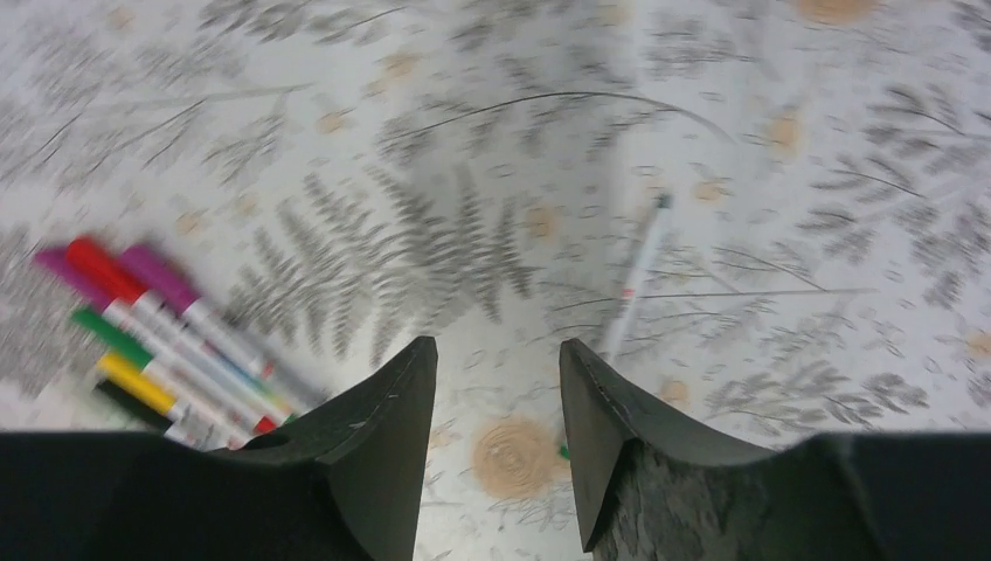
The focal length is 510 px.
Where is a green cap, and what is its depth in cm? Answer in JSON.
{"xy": [88, 318], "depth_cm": 24.5}
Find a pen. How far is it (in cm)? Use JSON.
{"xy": [49, 257], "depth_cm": 24.3}
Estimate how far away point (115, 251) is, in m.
0.25
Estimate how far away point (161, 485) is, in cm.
3.5
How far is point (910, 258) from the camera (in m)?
0.23
